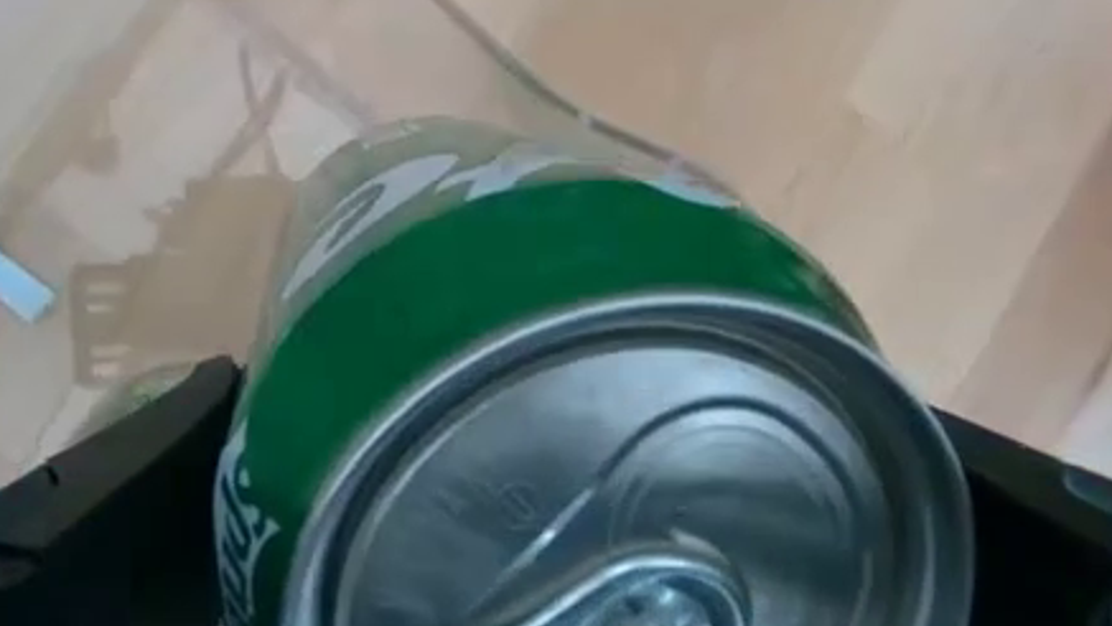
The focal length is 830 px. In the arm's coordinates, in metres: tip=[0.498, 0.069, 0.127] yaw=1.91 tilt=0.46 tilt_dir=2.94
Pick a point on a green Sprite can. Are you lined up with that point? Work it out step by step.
Green Sprite can: pixel (594, 512)
Going straight down, the gripper lands at: (526, 408)
Gap right in the picture ≈ -0.008 m, after correcting for the viewing angle (in raw pixels, the point is right of the landing spot)
Gap up in the picture ≈ -0.002 m
Picture right, in the arm's axes = (cos(yaw), sin(yaw)) = (cos(1.91), sin(1.91)) = (-0.333, 0.943)
Picture up, in the arm's axes = (-sin(yaw), cos(yaw)) = (-0.943, -0.333)
Move = gap right × picture right + gap up × picture up = -0.008 × (-0.333, 0.943) + (-0.002) × (-0.943, -0.333) = (0.005, -0.007) m
New position = tip + move = (0.498, 0.069) + (0.005, -0.007) = (0.503, 0.062) m
Length of the move = √(0.005² + (-0.007)²) = 0.009 m
Lined up (within 0.02 m)? 0.009 < 0.02, so yes
